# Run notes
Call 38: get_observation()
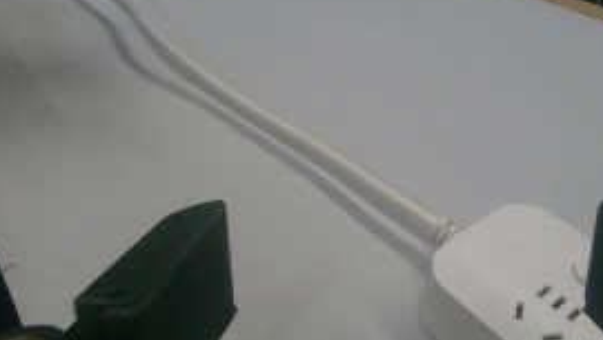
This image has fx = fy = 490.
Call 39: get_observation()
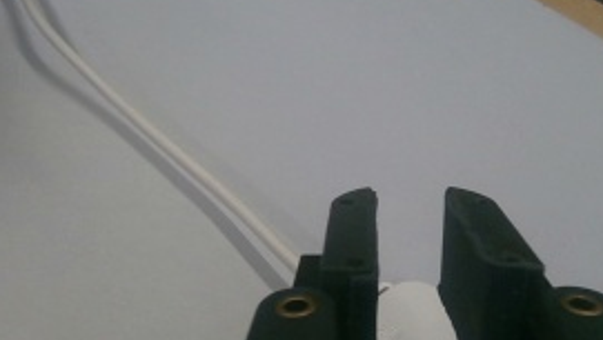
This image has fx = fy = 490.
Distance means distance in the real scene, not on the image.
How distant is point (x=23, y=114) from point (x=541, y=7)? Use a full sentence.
A straight line from point (x=541, y=7) to point (x=23, y=114) would be 41.4 cm long.
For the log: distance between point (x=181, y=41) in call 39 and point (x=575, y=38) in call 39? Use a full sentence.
Between point (x=181, y=41) in call 39 and point (x=575, y=38) in call 39, the distance is 31.8 cm.
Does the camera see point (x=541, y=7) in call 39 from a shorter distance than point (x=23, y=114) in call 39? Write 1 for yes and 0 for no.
0
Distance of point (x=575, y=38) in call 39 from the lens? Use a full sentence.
From where the picture was taken, point (x=575, y=38) in call 39 is about 39.2 cm away.
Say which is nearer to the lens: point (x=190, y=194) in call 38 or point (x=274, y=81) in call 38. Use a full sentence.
In the comparison between point (x=190, y=194) in call 38 and point (x=274, y=81) in call 38, the closer to the camera is point (x=190, y=194) in call 38.
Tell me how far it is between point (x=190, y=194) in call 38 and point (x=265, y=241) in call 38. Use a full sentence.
The distance from point (x=190, y=194) in call 38 to point (x=265, y=241) in call 38 is 5.3 cm.
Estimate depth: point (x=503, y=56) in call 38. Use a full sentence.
Judging by eye, point (x=503, y=56) in call 38 is 38.4 cm from the camera.
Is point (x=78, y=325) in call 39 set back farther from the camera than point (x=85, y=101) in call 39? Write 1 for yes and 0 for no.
0
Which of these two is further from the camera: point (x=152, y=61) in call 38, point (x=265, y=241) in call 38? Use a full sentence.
Of point (x=152, y=61) in call 38 and point (x=265, y=241) in call 38, the more distant from the viewpoint is point (x=152, y=61) in call 38.
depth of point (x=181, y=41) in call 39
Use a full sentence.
The image puts point (x=181, y=41) in call 39 at a depth of 36.5 cm.
